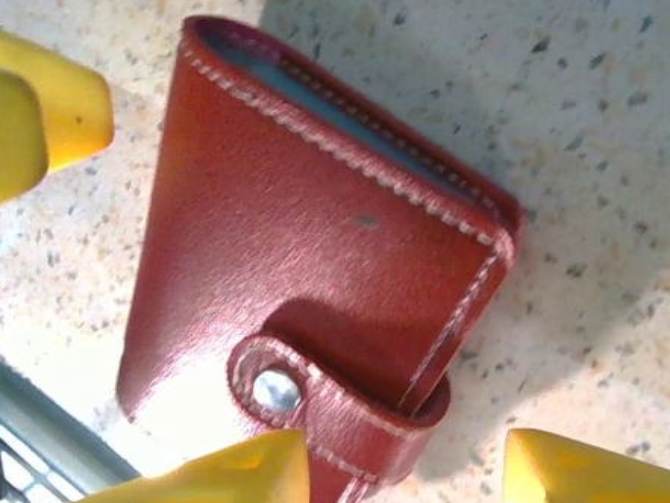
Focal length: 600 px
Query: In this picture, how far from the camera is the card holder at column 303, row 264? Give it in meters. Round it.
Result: Somewhere near 0.11 m.
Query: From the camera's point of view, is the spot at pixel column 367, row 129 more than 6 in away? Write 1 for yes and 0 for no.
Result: 0
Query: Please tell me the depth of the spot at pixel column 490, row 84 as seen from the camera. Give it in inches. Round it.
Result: Maybe 4 in.
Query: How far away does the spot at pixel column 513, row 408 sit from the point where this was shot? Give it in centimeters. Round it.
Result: It's about 12 cm away.
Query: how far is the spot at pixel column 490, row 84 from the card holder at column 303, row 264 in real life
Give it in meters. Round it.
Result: 0.04 m or so.
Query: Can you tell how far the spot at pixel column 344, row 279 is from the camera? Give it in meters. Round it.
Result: Roughly 0.10 m.
